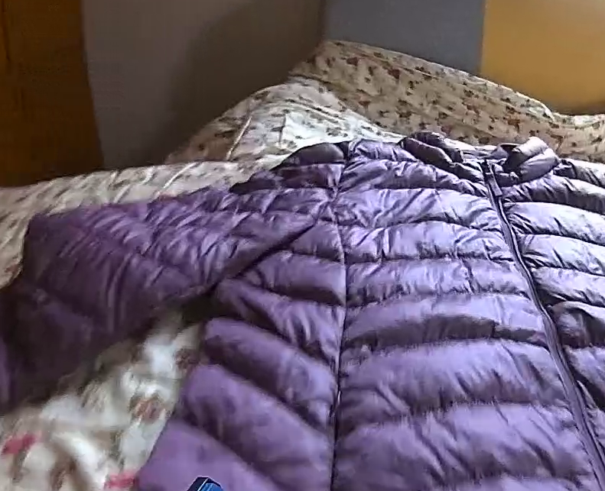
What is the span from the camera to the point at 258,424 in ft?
0.73

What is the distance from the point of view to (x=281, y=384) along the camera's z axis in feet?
0.80

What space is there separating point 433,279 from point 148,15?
1.56m

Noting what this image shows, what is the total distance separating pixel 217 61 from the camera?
1496 millimetres

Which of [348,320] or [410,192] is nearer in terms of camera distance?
[348,320]

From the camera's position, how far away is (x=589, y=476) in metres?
0.18

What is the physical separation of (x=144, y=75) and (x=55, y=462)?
1.59 meters

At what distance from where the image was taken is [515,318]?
0.928ft

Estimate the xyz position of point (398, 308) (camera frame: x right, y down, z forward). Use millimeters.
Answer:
(60, 39, 289)

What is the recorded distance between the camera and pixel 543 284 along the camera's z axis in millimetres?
327

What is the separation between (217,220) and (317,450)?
22.3 centimetres

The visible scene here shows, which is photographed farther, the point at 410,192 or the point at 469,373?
the point at 410,192

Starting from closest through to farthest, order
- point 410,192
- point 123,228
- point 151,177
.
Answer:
1. point 123,228
2. point 410,192
3. point 151,177

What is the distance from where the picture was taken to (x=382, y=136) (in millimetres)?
864

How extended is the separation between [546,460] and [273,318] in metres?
0.18

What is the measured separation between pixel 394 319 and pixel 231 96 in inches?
55.81

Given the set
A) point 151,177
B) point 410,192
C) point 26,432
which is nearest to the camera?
point 26,432

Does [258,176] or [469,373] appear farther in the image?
[258,176]

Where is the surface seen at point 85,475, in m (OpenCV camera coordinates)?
(-0.133, 0.119, 0.229)

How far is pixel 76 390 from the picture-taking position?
29.1 cm

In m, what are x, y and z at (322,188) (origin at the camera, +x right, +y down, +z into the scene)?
(0.017, -0.052, 0.431)

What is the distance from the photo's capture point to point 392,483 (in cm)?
18.5

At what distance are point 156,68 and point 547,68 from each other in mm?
1243
